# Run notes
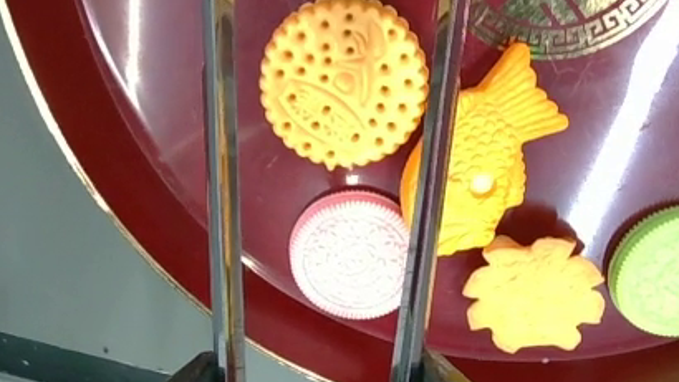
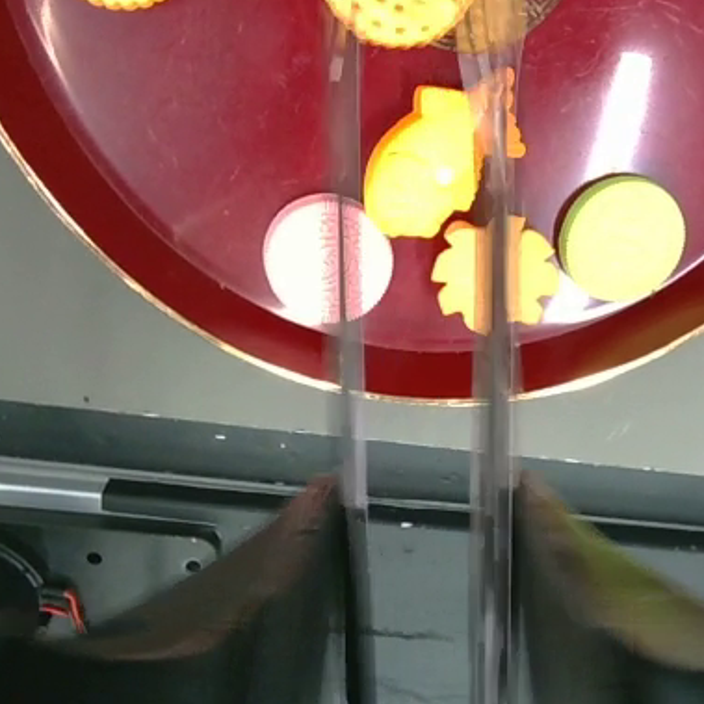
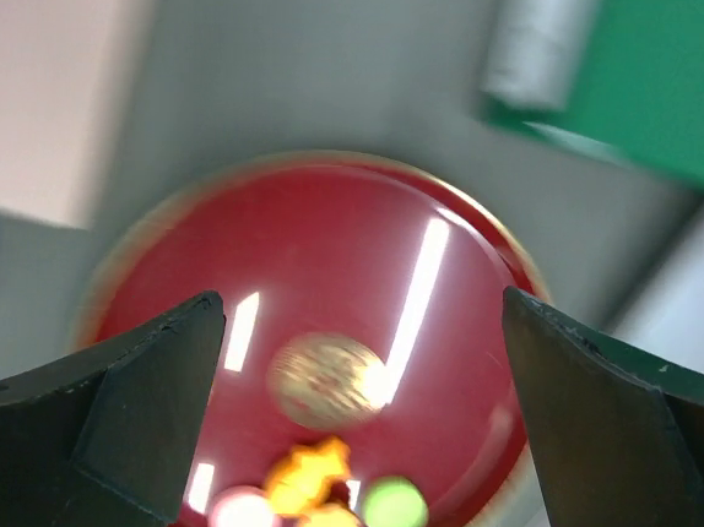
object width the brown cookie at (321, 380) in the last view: 3 inches
